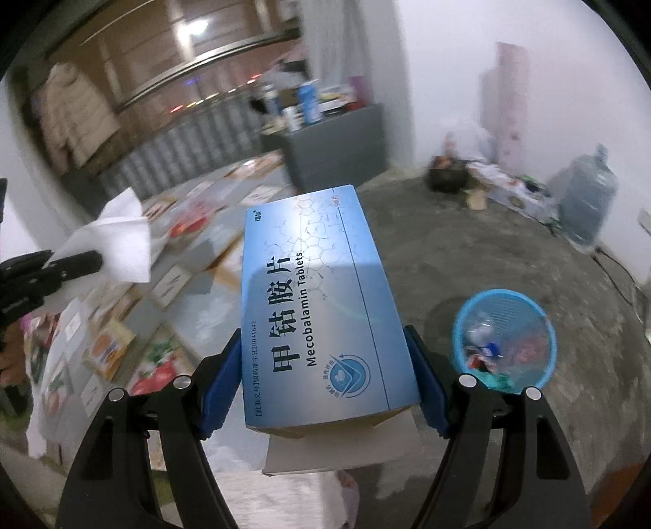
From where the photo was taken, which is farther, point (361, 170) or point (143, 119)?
point (143, 119)

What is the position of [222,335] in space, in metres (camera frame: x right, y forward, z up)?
(-0.099, 0.229, -0.065)

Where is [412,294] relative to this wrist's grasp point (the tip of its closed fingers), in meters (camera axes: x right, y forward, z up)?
(0.287, 0.641, -0.045)

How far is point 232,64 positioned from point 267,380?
8.198 ft

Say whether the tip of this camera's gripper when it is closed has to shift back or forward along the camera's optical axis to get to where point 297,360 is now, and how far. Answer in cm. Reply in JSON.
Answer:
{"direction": "back", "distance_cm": 3.5}

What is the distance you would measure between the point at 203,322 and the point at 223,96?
2.350 meters

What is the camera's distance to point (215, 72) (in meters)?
1.557

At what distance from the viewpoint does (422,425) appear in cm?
50.1

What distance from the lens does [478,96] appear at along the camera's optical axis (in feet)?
3.264

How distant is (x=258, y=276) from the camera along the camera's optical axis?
12.2cm

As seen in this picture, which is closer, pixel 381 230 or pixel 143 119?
pixel 381 230

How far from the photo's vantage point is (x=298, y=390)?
0.286 feet

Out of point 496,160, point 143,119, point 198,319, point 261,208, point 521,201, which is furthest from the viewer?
point 143,119

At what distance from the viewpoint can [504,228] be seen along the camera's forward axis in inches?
33.76

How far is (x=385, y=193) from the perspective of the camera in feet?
3.866

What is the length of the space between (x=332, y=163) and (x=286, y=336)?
43.63 inches

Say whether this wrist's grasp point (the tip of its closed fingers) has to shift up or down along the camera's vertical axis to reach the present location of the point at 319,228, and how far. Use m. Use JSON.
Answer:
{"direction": "up", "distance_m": 0.058}

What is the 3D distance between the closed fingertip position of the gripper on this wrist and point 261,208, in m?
0.086

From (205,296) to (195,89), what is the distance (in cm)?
234.2

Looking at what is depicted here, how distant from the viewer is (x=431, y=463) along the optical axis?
1.399ft

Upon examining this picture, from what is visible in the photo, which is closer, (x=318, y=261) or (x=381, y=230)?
(x=318, y=261)

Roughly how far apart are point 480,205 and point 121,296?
1294 mm

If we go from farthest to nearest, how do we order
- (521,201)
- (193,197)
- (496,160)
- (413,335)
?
(496,160) → (521,201) → (193,197) → (413,335)

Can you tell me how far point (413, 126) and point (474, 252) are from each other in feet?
2.316

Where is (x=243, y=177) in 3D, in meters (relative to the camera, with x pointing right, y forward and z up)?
(-0.167, 0.480, 0.192)

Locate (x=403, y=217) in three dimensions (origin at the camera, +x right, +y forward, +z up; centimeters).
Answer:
(34.4, 102.5, 22.1)

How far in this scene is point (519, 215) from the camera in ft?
2.910
